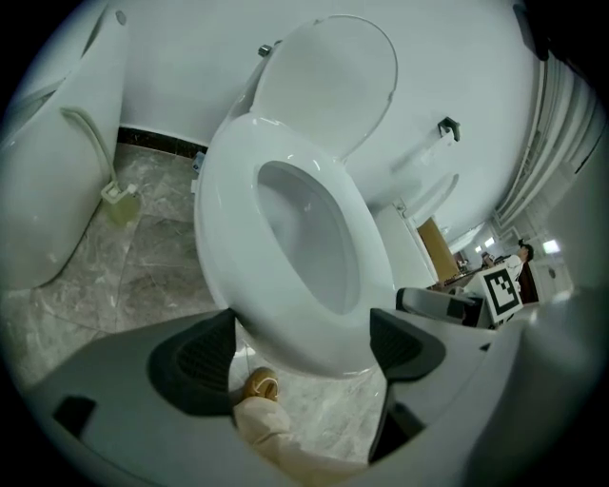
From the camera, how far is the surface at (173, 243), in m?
Close to 0.395m.
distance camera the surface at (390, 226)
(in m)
0.933m or so.
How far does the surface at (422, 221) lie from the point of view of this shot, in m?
About 1.006m.
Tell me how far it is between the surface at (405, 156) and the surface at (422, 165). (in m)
0.219m
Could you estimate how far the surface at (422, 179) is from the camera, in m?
I'd say 0.963m.
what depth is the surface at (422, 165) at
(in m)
Roughly 0.838m from the viewpoint.
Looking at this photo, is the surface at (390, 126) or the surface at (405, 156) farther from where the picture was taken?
The surface at (405, 156) is deeper.
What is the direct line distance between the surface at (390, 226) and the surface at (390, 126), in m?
Best guess: 0.641m.
